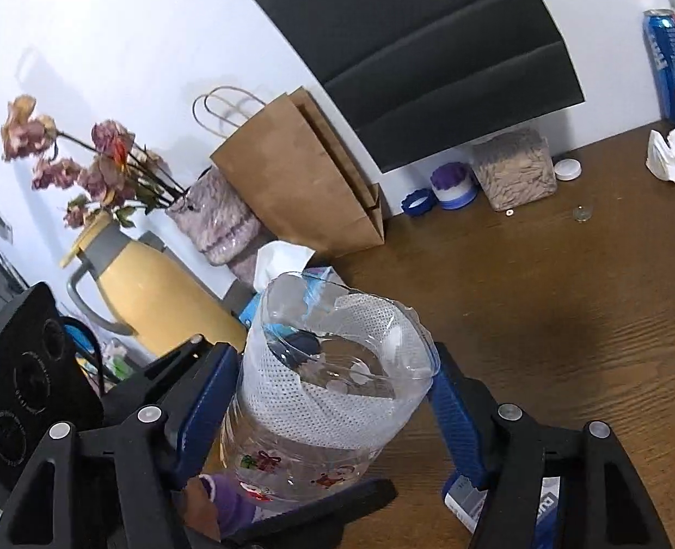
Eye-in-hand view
1. In the actual world, the spot at (434,186) is how far from the spot at (47,164)?
61.3cm.
2. Distance, the spot at (192,440) to the spot at (251,240)?
53.8cm.
3. Give the depth of the brown paper bag relative to the camera.
48.0cm.
